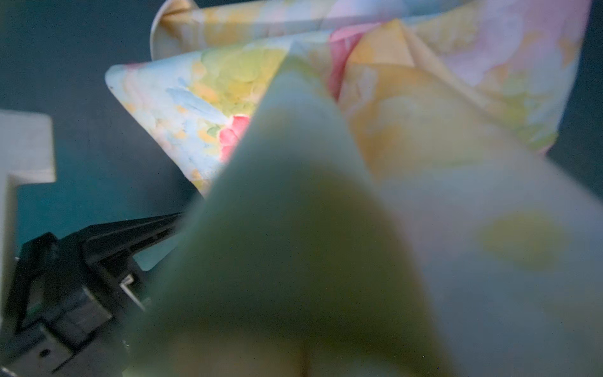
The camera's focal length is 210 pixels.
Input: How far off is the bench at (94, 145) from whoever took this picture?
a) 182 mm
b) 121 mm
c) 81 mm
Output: a
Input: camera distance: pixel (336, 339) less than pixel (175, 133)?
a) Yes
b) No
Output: a
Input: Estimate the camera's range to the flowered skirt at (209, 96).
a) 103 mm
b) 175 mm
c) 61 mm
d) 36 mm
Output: a
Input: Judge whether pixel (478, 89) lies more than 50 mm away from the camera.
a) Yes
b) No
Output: a
